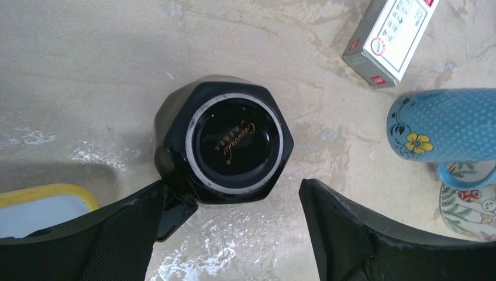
- Does the left half of the photo contain more or less of the blue dotted mug than the right half?
- Less
- If the camera rolled a half turn around its lens axis, which side of the image would the blue dotted mug be on, right or left?
- Left
- When listing objects in order starting from the image's right edge, does the yellow flower located at (419,146) come before or after the gripper?
- Before
